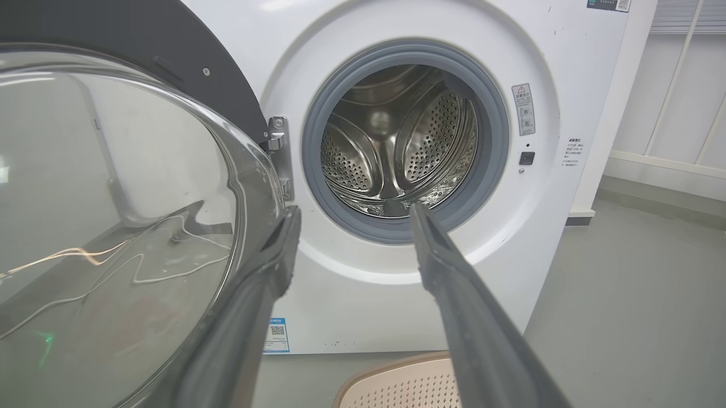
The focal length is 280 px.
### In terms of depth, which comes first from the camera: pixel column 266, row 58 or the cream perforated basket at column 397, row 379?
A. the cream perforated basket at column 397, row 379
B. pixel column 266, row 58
B.

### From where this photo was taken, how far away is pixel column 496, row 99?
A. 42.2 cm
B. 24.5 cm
A.

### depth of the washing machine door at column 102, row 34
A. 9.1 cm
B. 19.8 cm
B.

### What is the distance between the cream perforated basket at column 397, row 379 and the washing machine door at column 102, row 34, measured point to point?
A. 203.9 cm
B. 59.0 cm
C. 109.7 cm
B.

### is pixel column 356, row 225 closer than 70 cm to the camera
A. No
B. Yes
B.

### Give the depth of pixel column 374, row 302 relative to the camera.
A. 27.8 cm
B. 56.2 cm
B.

